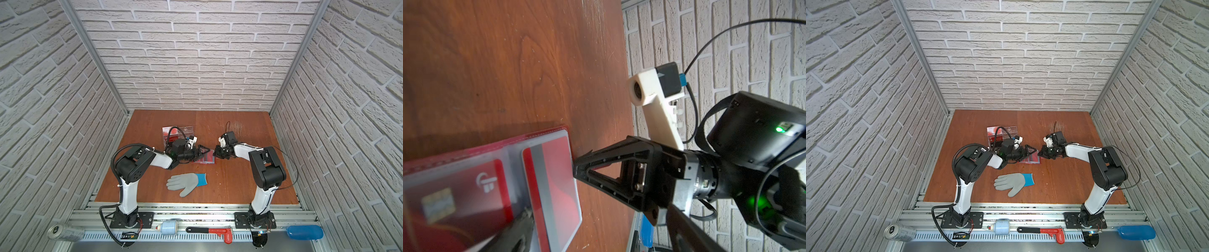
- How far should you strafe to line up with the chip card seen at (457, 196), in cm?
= left by 6.7
